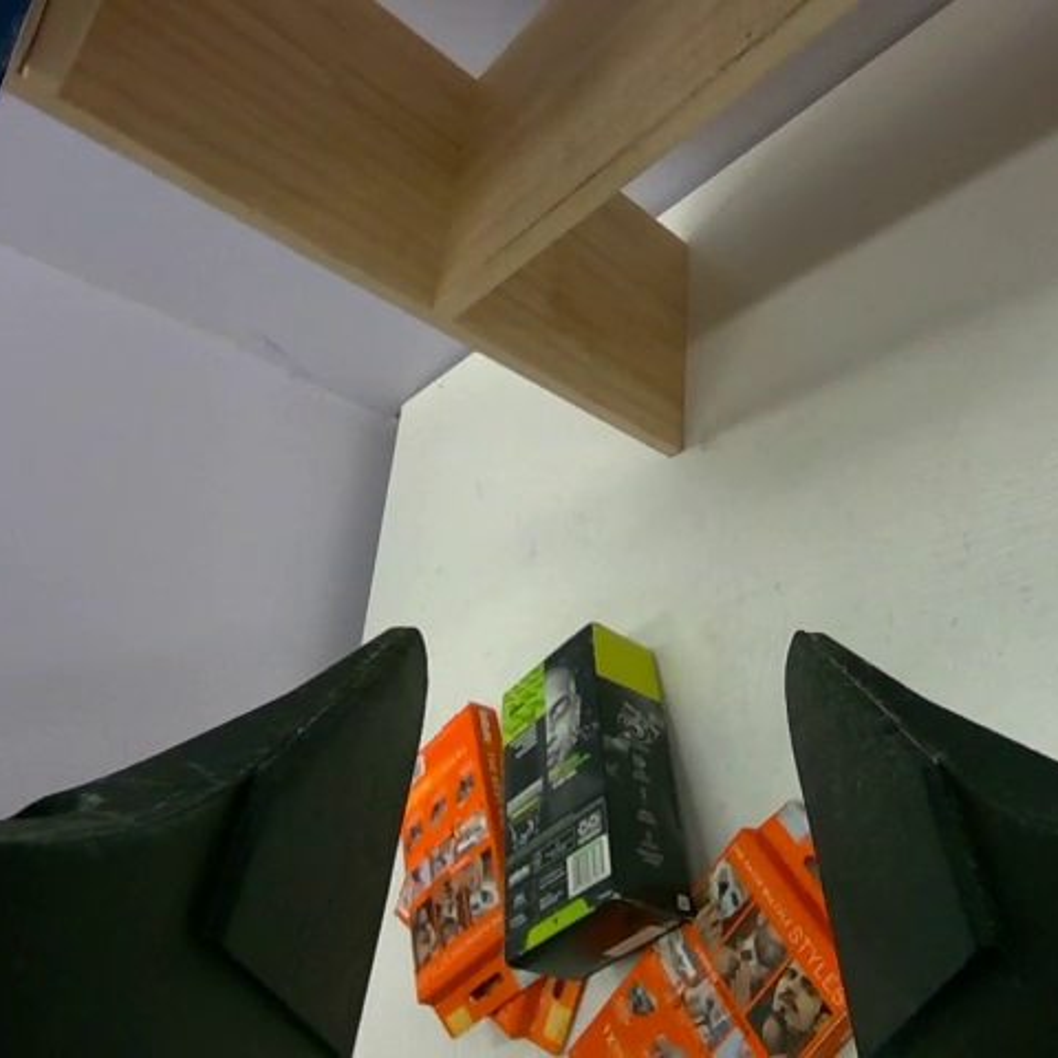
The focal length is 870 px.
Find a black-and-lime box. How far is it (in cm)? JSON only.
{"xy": [598, 858], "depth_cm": 44.6}
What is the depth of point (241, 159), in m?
0.44
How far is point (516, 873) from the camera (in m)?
0.49
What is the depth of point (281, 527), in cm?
93.5
